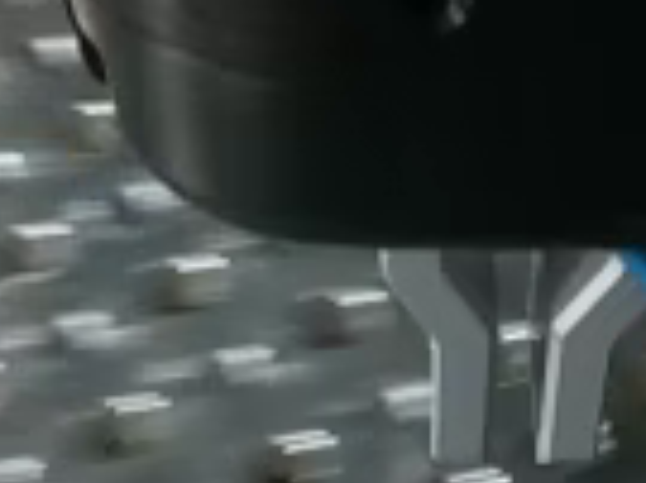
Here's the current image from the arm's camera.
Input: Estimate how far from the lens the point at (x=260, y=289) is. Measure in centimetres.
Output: 17.7 cm.
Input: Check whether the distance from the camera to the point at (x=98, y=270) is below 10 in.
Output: Yes.
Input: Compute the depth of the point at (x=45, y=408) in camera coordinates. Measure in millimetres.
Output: 169 mm.
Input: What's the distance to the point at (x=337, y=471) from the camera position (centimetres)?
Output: 16.2 cm.
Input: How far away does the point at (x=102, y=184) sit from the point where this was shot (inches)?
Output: 7.4 in.
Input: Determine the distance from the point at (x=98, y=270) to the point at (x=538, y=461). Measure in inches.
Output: 2.3 in.
